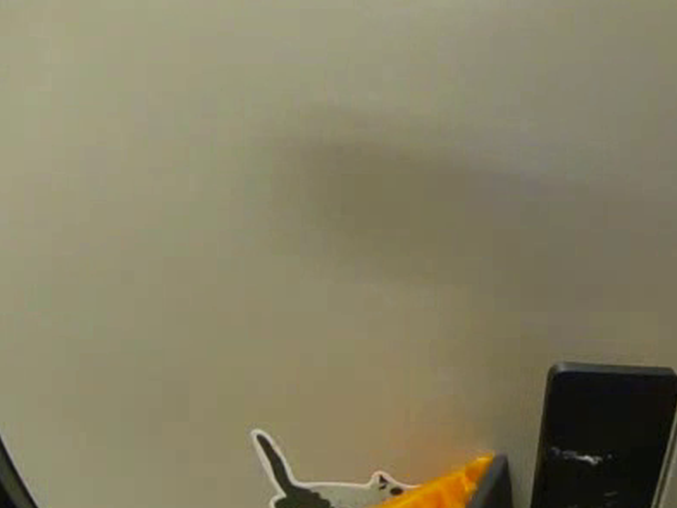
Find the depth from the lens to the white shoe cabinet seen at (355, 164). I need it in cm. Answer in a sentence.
From where the picture was taken, the white shoe cabinet seen at (355, 164) is about 13.4 centimetres away.
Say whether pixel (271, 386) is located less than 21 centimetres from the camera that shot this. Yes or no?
yes
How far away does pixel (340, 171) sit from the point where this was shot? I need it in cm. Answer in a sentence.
Relative to the camera, pixel (340, 171) sits at a depth of 13.5 centimetres.
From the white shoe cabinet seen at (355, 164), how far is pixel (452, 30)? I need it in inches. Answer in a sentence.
The vector from the white shoe cabinet seen at (355, 164) to pixel (452, 30) has a length of 1.7 inches.
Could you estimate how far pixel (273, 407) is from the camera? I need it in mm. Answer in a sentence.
The camera is separated from pixel (273, 407) by 150 millimetres.
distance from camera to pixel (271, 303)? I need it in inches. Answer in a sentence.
In camera coordinates, pixel (271, 303) has a depth of 5.7 inches.
